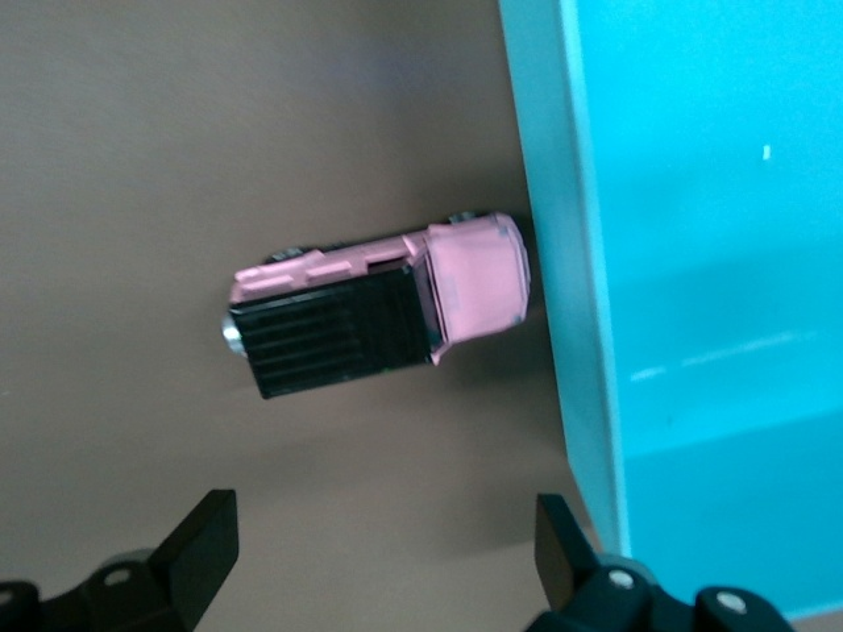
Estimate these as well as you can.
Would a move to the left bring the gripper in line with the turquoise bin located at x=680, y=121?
No

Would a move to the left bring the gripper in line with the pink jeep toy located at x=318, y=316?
Yes

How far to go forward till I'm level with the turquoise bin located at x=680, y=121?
75 millimeters

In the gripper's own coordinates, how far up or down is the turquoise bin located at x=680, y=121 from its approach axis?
Up: 139 millimeters

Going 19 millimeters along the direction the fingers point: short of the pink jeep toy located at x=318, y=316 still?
Yes

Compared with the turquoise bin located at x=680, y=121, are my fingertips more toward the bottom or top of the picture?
Bottom

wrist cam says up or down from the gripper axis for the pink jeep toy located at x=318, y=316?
Up

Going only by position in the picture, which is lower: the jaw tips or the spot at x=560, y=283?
The jaw tips

